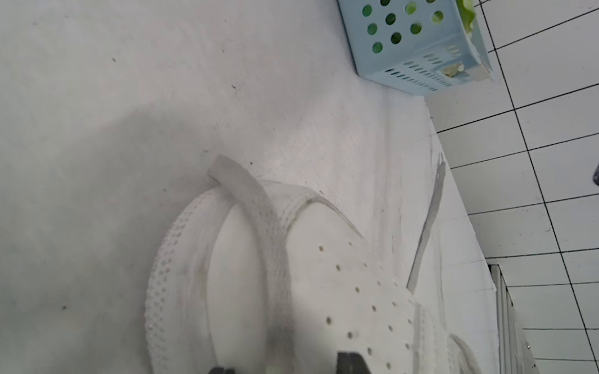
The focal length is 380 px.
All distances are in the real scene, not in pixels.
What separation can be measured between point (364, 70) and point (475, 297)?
0.310m

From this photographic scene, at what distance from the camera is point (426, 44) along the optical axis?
0.904ft

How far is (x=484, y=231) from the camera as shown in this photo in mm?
629

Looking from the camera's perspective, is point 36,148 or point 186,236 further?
point 186,236

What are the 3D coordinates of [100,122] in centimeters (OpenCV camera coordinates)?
(-6.2, -1.9, 11.1)

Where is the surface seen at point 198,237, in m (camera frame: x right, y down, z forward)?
(-0.030, 0.014, 0.110)

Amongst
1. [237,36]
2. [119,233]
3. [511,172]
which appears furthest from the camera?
[511,172]

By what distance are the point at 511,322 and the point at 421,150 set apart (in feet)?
1.140

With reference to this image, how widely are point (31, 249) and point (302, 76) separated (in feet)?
0.578

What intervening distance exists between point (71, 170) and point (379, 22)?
0.831ft

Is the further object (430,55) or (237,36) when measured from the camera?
(430,55)

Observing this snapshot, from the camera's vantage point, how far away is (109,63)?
117 mm

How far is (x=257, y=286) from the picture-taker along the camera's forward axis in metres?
0.097

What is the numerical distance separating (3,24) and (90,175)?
44 mm

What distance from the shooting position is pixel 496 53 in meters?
0.503

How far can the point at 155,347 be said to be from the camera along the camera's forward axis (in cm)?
10.7

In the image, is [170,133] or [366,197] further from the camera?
[366,197]

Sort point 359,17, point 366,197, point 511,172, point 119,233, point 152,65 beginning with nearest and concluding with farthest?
point 119,233, point 152,65, point 366,197, point 359,17, point 511,172

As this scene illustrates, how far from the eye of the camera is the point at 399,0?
28.0 cm

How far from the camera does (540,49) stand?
19.12 inches

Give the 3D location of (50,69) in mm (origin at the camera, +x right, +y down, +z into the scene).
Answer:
(-71, -32, 100)

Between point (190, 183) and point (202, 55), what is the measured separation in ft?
0.182

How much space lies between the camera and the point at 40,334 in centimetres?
8.8
